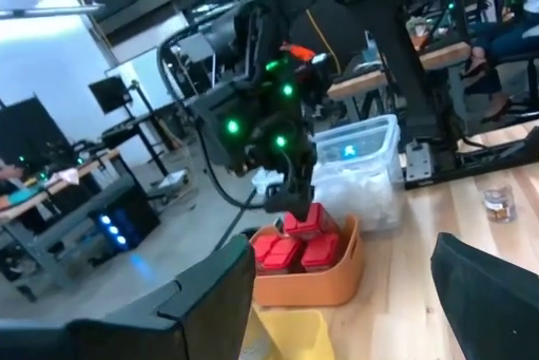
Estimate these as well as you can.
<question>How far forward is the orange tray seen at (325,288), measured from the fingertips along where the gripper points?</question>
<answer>That'd be 33.4 cm.</answer>
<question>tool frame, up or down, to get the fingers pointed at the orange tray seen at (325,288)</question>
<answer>The gripper should go down.</answer>
